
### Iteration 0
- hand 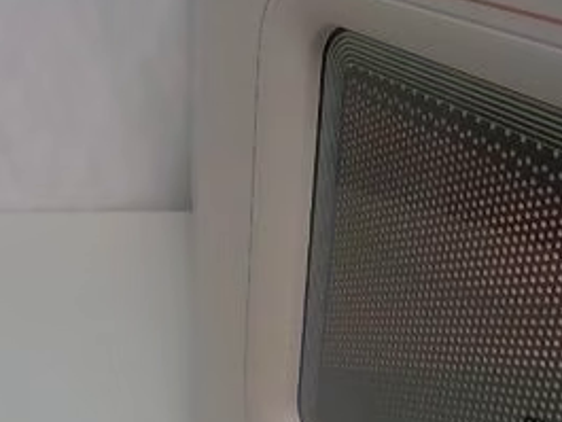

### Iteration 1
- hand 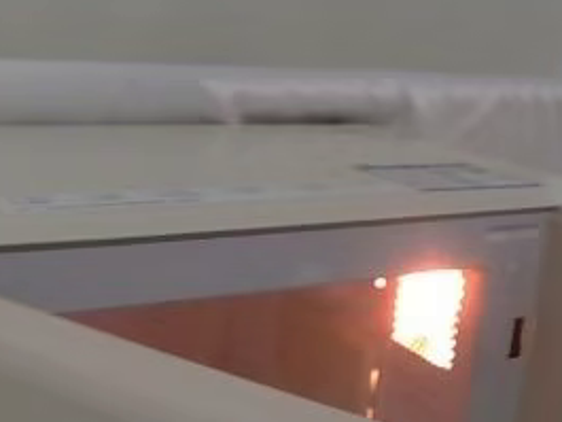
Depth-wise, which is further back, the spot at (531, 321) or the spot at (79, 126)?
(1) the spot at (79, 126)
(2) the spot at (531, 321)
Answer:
1
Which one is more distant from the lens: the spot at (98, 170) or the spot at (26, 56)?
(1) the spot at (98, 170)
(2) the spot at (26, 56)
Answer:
2
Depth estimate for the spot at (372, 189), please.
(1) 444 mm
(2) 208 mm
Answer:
1
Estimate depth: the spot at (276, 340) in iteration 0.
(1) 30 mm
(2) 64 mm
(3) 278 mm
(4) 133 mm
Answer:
3
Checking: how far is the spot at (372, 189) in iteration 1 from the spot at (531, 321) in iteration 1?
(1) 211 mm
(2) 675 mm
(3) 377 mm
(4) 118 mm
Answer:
4
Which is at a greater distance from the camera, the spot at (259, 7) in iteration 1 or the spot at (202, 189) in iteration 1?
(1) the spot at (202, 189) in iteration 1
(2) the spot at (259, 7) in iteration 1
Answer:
2
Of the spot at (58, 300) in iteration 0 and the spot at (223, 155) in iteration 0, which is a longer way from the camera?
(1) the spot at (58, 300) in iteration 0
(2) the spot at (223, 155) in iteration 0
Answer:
1
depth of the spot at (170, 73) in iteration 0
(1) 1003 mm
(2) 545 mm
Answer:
2
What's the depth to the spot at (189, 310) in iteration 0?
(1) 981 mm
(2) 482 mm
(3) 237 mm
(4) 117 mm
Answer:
2
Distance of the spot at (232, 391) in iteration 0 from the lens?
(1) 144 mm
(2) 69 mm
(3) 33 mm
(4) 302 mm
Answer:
4
